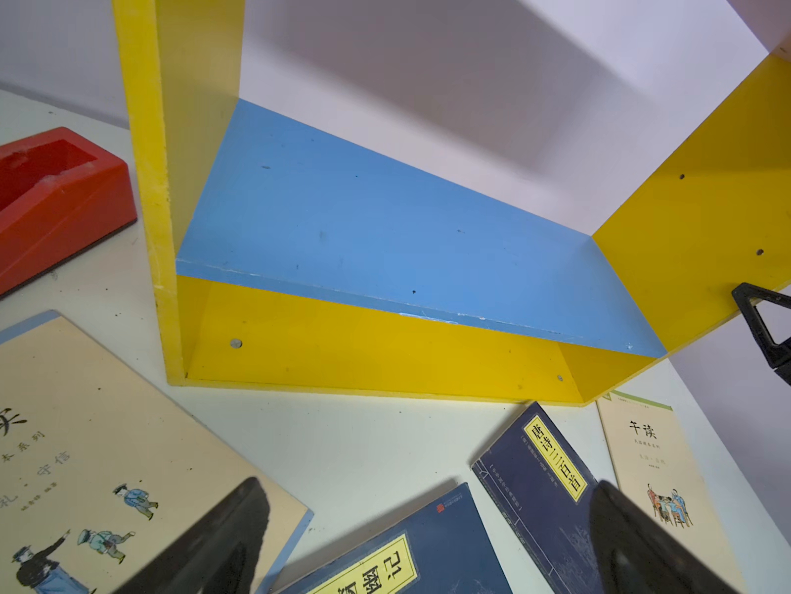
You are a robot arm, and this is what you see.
the navy book at 538,481 z distance from camera	0.37 metres
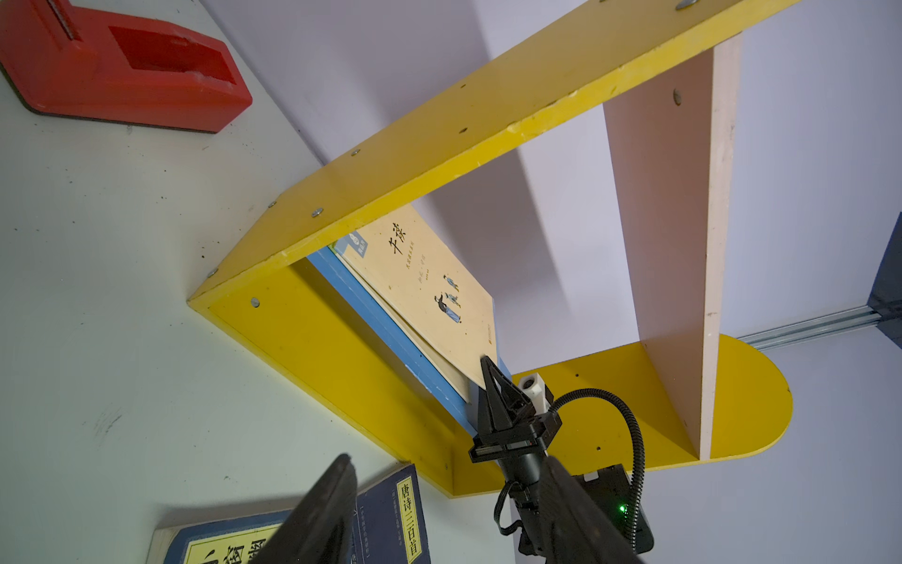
the red tape dispenser at 89,63 z distance from camera	0.21 metres
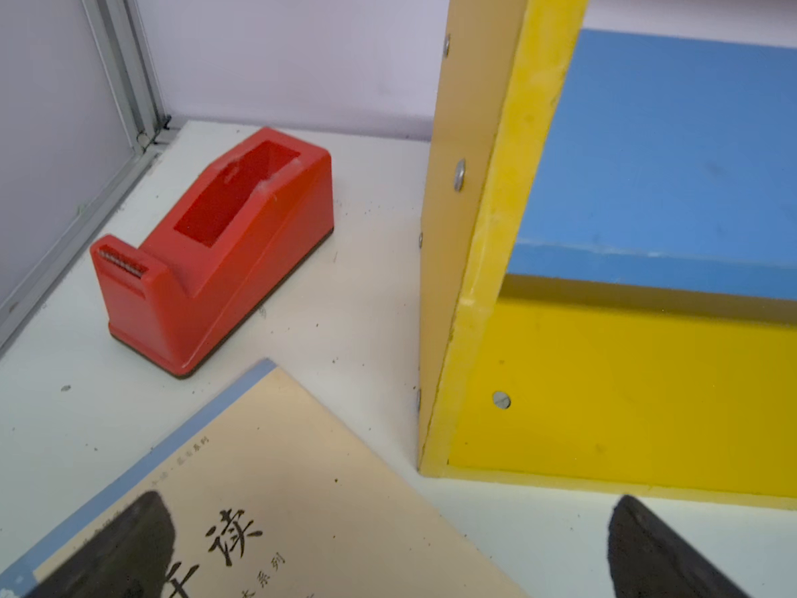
the red tape dispenser at 249,220 z distance from camera	0.26 metres
